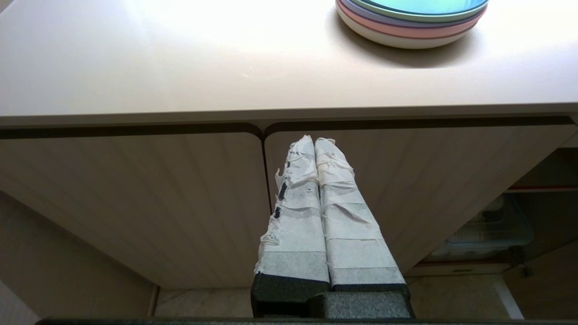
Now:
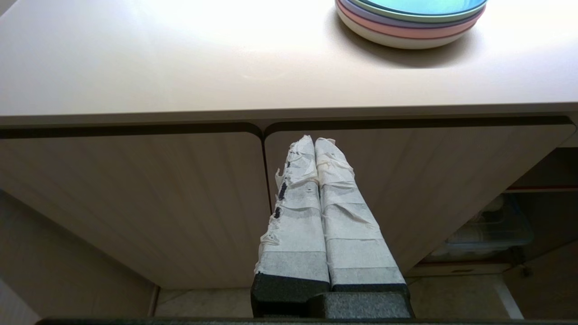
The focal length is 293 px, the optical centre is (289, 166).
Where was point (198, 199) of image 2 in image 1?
[198, 200]
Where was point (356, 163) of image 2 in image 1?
[356, 163]
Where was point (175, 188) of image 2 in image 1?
[175, 188]
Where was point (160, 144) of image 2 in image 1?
[160, 144]
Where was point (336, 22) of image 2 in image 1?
[337, 22]
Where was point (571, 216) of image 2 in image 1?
[571, 216]
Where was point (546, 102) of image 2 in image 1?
[548, 102]
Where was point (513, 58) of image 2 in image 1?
[515, 58]
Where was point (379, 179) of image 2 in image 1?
[379, 180]
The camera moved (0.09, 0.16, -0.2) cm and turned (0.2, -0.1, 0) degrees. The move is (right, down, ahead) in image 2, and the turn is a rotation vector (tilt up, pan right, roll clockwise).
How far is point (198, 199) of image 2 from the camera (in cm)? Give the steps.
In image 1: (198, 200)
Lens distortion: small
Corrected for the turn = (198, 200) rotated by (-0.2, 0.1, 0) degrees = (199, 201)
Parallax in y = 201 - 199 = 2 px, too small to triangulate
Depth by eye ≈ 48.4 cm
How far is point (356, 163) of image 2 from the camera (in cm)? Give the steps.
In image 1: (356, 163)
Lens distortion: small
Corrected for the turn = (356, 163) rotated by (-0.2, 0.1, 0) degrees = (357, 164)
Parallax in x = 357 - 356 = 1 px, too small to triangulate
Depth by eye ≈ 41.4 cm
